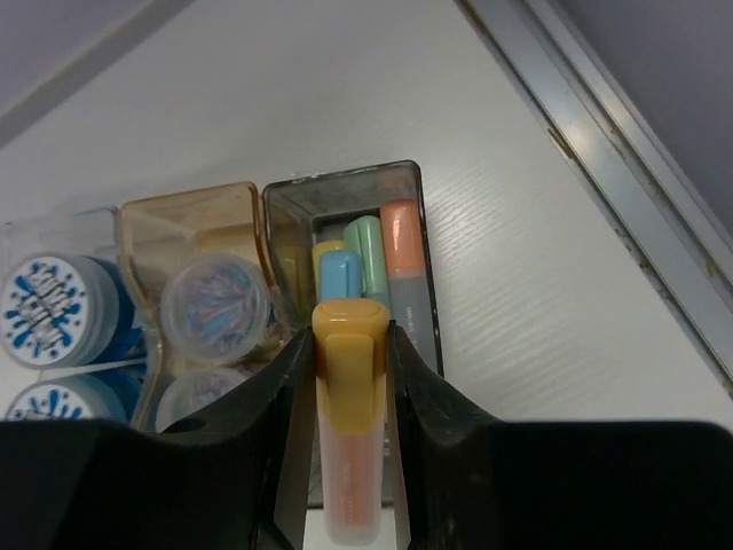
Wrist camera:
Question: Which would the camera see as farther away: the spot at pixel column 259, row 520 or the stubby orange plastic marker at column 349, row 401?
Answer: stubby orange plastic marker at column 349, row 401

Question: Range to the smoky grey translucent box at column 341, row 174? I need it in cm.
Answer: 23.2

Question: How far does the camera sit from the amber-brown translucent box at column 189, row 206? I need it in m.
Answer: 0.247

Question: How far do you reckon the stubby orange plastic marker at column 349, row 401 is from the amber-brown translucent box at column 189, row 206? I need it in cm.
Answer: 15.8

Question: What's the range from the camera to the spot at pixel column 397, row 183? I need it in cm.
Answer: 24.3

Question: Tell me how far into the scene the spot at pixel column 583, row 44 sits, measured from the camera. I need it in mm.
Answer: 286

